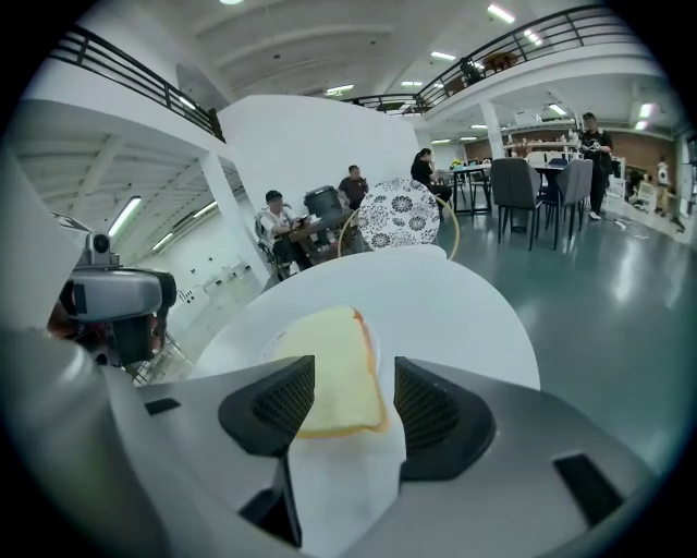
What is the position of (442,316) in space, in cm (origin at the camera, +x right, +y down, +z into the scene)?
(10.7, 4.5, 17.3)

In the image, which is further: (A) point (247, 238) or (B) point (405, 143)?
(B) point (405, 143)

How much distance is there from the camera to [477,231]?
1.722 m

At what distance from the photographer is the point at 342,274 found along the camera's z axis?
34.8 cm

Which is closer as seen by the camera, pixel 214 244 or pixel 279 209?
pixel 279 209

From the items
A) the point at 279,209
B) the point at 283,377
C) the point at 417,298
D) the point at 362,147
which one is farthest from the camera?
the point at 362,147

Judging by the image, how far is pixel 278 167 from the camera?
258.4 centimetres

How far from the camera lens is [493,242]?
1.410 metres

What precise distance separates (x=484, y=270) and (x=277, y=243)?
7.583 ft

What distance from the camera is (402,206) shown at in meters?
0.745

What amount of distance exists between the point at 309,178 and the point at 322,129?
3.280ft

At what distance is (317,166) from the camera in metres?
2.714

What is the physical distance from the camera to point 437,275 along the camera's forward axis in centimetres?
23.5

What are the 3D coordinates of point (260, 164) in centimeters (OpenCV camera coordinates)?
(-166.9, -211.9, 249.4)

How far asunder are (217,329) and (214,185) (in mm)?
2501

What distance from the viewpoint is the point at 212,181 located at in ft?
6.259

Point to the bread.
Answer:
[331, 375]

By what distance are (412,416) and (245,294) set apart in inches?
162.75

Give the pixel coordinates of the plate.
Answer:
[271, 346]
